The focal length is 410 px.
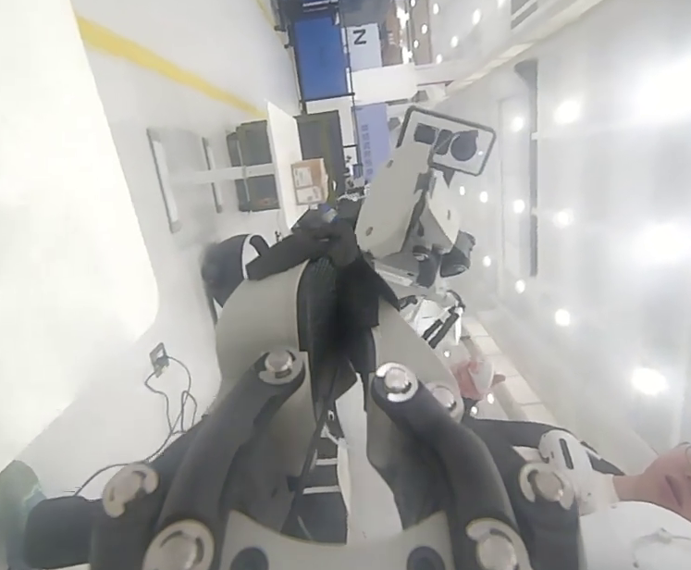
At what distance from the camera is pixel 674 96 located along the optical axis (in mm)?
3924

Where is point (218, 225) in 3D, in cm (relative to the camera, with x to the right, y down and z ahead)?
(-80.7, -38.4, 262.7)

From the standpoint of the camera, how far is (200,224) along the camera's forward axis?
2.365 m

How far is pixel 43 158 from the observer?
0.408 metres

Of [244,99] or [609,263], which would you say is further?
[609,263]

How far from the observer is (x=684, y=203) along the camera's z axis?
3.913m

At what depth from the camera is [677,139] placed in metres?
3.935

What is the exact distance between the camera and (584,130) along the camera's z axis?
4.940 metres

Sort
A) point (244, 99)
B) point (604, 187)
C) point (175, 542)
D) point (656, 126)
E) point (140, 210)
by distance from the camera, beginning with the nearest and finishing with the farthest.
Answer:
point (175, 542)
point (140, 210)
point (244, 99)
point (656, 126)
point (604, 187)

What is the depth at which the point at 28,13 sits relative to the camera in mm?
403

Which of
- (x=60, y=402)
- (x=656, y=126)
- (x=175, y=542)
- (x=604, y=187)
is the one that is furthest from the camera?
(x=604, y=187)

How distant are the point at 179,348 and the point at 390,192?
199.7 centimetres

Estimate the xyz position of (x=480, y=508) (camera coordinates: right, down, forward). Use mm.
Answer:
(22, 36, 68)

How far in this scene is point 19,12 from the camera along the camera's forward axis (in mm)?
392

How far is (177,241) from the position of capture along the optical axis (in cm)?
207.7

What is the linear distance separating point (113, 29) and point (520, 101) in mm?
5734

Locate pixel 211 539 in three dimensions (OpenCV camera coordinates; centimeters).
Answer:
(-2.0, 3.8, 6.3)

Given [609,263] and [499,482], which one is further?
[609,263]

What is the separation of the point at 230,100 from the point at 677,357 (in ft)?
15.699

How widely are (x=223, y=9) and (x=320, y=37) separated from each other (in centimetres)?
285.4

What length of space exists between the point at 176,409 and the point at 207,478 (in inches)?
80.94

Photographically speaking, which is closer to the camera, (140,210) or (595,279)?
(140,210)

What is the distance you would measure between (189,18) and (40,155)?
271.9 cm
